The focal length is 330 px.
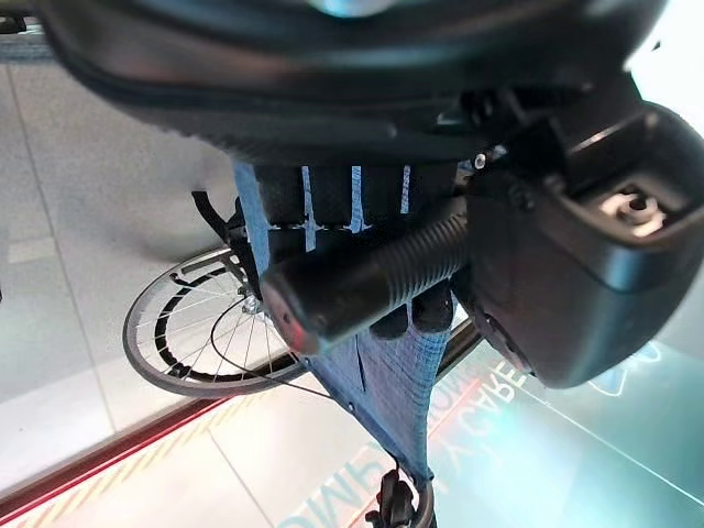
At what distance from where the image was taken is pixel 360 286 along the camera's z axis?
0.083 metres

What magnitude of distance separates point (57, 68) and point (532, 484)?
1.608 m

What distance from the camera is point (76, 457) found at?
913 mm

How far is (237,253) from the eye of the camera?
0.731 metres

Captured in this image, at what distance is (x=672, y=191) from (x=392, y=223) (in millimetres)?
58

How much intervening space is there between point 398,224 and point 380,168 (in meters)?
0.016

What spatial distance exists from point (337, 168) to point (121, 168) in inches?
32.33

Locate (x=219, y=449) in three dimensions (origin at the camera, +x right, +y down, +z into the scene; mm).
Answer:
(-475, 572, 1070)

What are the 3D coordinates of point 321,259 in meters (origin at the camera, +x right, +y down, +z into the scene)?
(-0.012, -0.003, 0.085)

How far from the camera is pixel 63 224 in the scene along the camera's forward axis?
68.0cm

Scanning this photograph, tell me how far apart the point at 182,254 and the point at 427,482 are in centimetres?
80.2

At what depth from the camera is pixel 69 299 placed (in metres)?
0.745

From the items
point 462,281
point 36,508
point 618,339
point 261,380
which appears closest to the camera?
point 618,339

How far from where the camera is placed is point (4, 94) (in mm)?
534

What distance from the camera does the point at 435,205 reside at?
95mm

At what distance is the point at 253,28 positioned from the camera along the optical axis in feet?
0.135

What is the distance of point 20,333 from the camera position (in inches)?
27.86

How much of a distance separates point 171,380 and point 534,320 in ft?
2.208

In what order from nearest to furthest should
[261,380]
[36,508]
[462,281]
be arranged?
[462,281]
[261,380]
[36,508]

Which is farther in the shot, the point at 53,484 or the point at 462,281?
the point at 53,484

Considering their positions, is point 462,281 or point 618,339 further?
point 462,281

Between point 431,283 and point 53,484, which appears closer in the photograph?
point 431,283

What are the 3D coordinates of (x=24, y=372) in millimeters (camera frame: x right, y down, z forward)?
(-775, 230, 744)
